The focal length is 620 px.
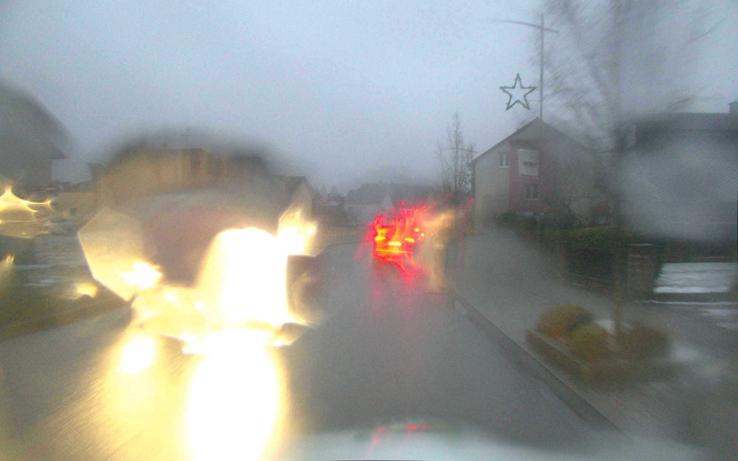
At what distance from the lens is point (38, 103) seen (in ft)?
53.7

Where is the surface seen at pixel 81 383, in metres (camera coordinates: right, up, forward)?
(-2.81, -1.43, 5.93)

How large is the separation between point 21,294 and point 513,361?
359 inches

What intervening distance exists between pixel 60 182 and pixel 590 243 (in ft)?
101

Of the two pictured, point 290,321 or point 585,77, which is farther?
point 290,321

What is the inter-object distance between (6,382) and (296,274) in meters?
7.72

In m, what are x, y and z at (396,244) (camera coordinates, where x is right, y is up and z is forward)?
(0.87, -0.67, 24.96)

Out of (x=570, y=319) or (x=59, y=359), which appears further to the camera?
(x=570, y=319)

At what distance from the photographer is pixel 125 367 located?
21.5ft

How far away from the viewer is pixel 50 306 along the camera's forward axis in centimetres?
1040

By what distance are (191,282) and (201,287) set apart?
0.61ft

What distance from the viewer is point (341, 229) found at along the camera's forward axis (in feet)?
169

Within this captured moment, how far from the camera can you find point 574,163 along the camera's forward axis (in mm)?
7491

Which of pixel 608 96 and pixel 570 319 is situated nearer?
pixel 608 96

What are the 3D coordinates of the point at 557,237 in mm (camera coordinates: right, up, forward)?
(6174, -357, 21039)

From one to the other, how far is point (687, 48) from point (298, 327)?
6119 mm

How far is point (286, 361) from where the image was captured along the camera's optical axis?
22.8 ft

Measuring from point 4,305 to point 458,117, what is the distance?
19629 millimetres

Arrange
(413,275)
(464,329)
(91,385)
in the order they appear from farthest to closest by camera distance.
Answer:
(413,275), (464,329), (91,385)

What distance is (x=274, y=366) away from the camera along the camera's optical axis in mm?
6653

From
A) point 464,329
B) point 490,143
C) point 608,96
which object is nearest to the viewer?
point 608,96

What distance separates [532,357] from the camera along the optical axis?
7.44 meters

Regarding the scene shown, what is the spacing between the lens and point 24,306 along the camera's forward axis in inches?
404
